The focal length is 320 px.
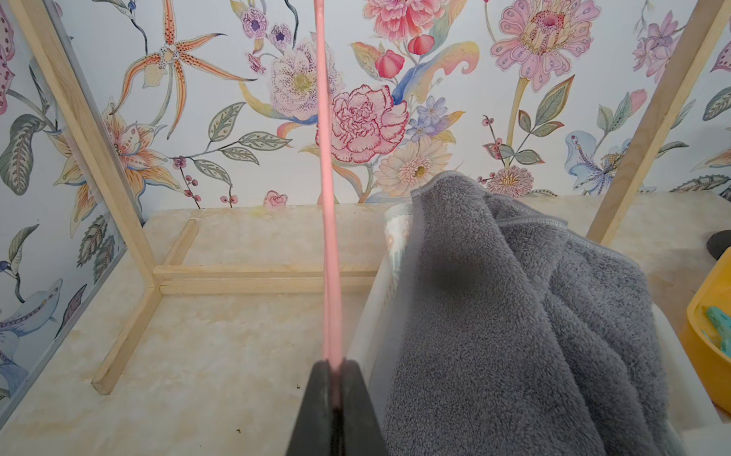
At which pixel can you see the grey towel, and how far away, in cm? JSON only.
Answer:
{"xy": [505, 317], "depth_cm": 25.4}

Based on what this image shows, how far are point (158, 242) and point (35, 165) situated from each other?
19.2cm

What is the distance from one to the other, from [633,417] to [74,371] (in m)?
0.528

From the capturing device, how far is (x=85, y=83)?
452 millimetres

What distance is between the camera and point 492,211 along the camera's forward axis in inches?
13.49

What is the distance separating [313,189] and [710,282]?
1.812 feet

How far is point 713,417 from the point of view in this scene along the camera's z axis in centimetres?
26.8

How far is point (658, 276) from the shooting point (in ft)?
1.718

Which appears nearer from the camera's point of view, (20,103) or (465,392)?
(465,392)

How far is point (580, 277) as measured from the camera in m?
0.301

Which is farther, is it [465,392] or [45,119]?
[45,119]

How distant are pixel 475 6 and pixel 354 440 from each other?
540 mm

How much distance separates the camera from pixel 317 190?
0.611 metres

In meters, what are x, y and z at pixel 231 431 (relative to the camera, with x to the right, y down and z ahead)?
(-0.138, 0.192, 0.338)

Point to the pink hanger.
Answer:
[326,165]

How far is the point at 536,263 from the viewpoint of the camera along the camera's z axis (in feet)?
0.920

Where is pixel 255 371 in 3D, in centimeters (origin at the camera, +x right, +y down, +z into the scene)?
(-13.0, 15.5, 38.4)

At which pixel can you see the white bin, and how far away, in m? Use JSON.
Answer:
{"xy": [372, 317], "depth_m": 0.320}

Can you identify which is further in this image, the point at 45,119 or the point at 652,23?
the point at 652,23

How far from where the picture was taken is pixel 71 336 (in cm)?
39.9
